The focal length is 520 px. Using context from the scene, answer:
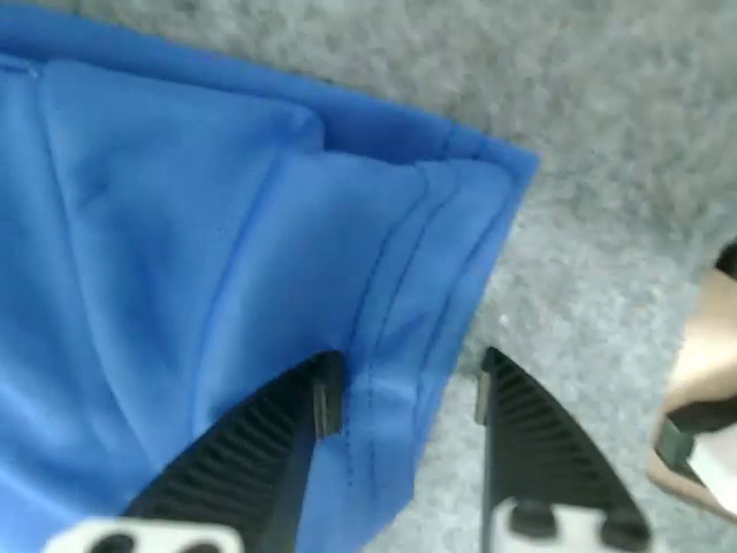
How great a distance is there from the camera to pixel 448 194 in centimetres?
10.0

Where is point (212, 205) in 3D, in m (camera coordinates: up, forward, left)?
(0.014, 0.101, 0.030)

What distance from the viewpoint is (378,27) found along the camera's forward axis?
0.09 meters

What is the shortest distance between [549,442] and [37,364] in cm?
10.4

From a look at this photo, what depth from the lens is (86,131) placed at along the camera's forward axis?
9.2 centimetres

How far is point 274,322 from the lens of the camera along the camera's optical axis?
0.11m

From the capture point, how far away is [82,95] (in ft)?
0.29

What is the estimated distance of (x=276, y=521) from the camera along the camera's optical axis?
0.09 metres

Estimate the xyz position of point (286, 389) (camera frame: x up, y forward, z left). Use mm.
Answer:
(-24, 110, 17)

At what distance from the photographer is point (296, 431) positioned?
0.10m

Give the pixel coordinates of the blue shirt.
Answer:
(209, 265)

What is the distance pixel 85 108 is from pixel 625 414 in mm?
137

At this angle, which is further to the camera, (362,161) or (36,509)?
(36,509)

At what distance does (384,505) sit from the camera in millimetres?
131

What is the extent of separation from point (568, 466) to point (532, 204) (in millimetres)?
51

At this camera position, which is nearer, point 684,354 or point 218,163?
point 218,163

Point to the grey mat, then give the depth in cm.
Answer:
(599, 265), 11.4 cm

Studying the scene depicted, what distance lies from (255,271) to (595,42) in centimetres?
7.7
